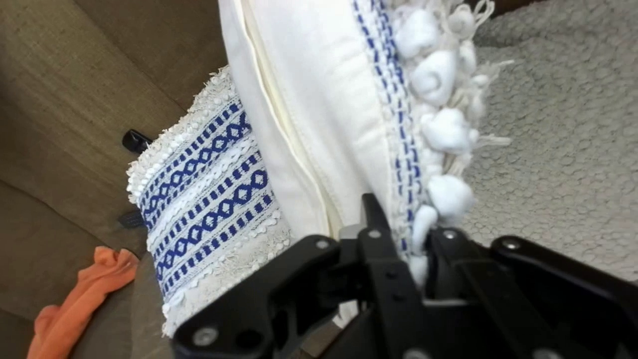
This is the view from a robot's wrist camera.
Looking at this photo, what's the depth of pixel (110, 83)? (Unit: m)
0.78 m

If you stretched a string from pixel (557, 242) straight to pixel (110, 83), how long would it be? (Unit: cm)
85 cm

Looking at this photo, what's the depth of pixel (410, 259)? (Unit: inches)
6 in

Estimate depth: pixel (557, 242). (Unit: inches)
18 in

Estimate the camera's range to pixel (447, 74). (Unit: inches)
5 in

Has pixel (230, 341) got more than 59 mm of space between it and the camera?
yes

